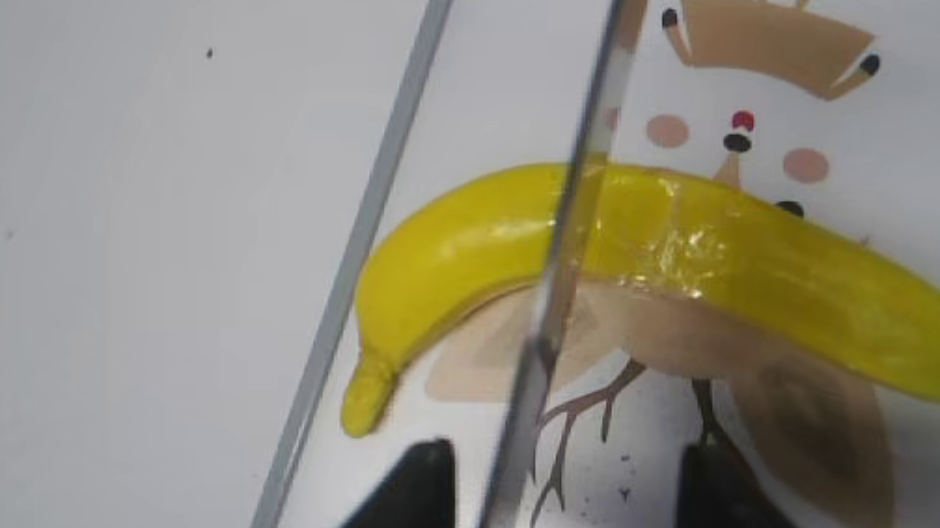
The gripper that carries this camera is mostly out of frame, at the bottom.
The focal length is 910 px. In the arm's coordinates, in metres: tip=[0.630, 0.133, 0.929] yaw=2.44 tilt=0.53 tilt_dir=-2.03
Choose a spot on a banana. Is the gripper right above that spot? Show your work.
Banana: pixel (672, 234)
Spot straight below the gripper: (632, 464)
Offset right in the picture: about 0.013 m
Offset up in the picture: about 0.062 m
Picture right, in the arm's axes = (cos(yaw), sin(yaw)) = (cos(2.44), sin(2.44)) = (-0.764, 0.645)
Picture up, in the arm's axes = (-sin(yaw), cos(yaw)) = (-0.645, -0.764)
Move = offset right * picture right + offset up * picture up = 0.013 * (-0.764, 0.645) + 0.062 * (-0.645, -0.764) = (-0.050, -0.039) m
Goal = tip + move = (0.630, 0.133) + (-0.050, -0.039) = (0.580, 0.094) m
Distance to move = sqrt((-0.050)^2 + (-0.039)^2) = 0.063 m
Lined up (within 0.02 m)? 0.063 >= 0.02, so no
